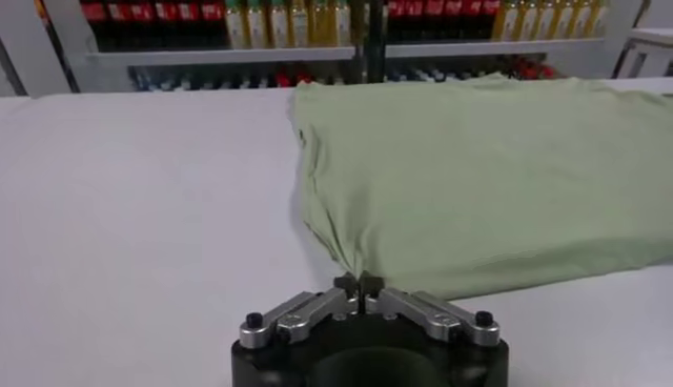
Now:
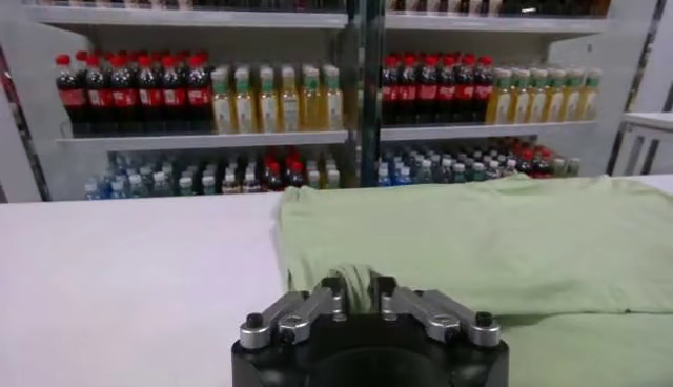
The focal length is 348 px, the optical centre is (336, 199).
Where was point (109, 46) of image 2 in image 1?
out of view
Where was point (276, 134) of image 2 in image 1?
[286, 49]
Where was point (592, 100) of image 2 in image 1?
[602, 15]
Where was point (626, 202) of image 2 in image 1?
[575, 99]
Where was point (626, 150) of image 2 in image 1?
[626, 69]
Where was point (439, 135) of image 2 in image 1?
[443, 52]
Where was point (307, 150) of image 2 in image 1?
[317, 69]
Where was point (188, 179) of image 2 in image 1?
hidden
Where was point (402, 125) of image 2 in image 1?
[407, 42]
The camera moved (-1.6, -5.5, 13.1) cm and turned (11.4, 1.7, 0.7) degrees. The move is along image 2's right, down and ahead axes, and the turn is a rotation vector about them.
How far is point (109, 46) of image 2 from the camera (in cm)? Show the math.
Match in image 1: out of view, so can't triangulate
Depth ≈ 126.2 cm
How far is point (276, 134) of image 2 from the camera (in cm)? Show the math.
Match in image 1: (286, 49)
Lens distortion: small
With the camera's turn undone = (286, 49) rotated by (-11.4, -1.7, -0.7) degrees = (277, 126)
Disparity in y = 126 - 134 = -8 px, too small to triangulate
Depth ≈ 113.9 cm
